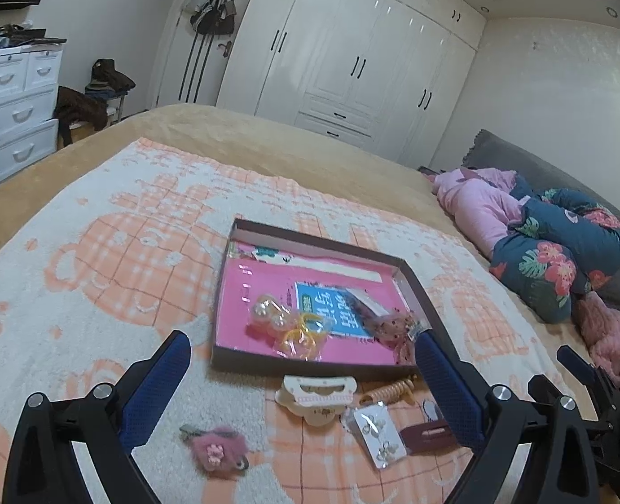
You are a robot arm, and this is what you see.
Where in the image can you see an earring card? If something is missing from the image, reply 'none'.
(376, 435)

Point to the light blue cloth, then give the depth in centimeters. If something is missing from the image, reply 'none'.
none

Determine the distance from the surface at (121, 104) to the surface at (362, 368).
About 254.5 centimeters

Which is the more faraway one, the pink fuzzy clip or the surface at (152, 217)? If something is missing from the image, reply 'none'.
The surface at (152, 217)

